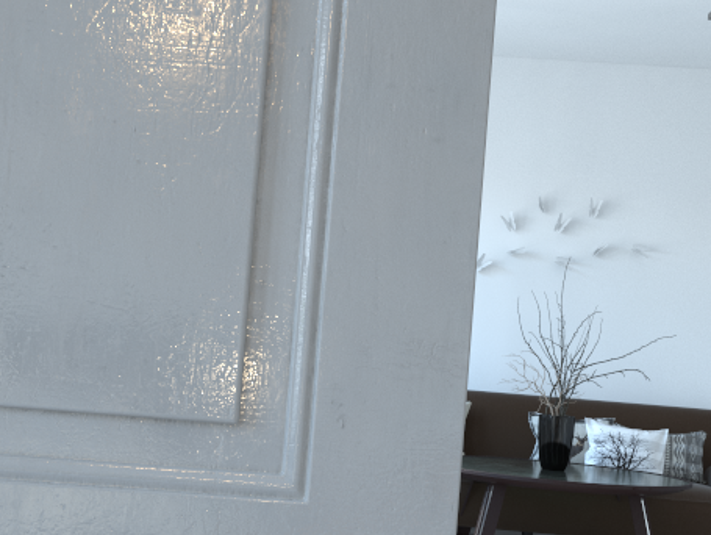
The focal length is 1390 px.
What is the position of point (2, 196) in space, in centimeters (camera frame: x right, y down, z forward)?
(-28, -6, 108)

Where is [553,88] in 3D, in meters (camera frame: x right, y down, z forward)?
(1.17, -1.05, 8.24)

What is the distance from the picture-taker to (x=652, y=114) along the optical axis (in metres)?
8.21

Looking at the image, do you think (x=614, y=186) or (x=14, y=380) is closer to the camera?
(x=14, y=380)

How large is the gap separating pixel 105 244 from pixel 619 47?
278 inches

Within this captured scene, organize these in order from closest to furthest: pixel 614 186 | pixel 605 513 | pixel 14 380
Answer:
pixel 14 380 < pixel 605 513 < pixel 614 186

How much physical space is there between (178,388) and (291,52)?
0.28 metres

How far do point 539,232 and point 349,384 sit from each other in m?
7.18

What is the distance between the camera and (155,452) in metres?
1.09

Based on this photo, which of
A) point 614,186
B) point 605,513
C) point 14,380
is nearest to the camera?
point 14,380

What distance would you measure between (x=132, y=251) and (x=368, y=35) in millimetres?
256

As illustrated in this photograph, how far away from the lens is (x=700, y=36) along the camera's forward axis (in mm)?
7464

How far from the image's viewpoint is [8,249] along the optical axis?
3.54 ft

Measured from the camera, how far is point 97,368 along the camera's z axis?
1.08 metres

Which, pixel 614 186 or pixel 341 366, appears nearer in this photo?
pixel 341 366

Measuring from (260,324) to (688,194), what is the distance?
24.1 feet

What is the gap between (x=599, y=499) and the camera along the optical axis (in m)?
7.12

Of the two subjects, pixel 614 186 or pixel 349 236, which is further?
pixel 614 186

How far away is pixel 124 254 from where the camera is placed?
1.09 metres

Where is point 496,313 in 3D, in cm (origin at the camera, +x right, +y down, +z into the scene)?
(83, 27, 817)

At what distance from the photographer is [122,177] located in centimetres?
109

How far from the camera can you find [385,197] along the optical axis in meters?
1.11

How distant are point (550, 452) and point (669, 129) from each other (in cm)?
240
